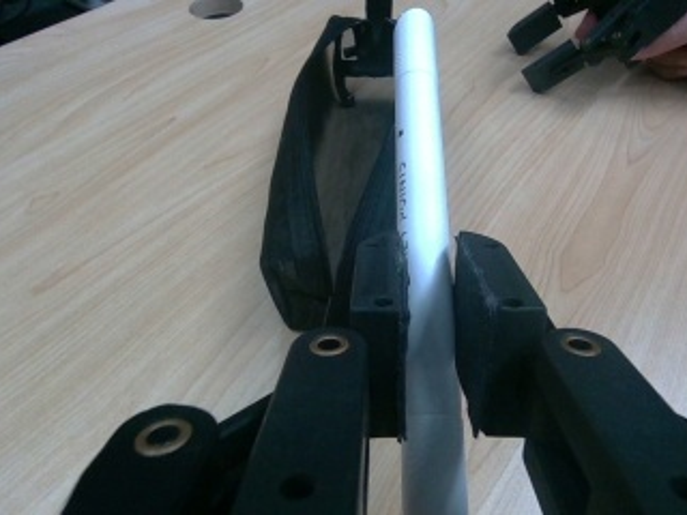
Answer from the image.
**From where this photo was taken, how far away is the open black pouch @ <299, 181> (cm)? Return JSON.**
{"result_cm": 19}

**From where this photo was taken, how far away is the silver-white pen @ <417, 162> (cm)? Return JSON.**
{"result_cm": 12}

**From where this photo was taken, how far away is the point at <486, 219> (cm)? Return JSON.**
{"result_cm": 27}

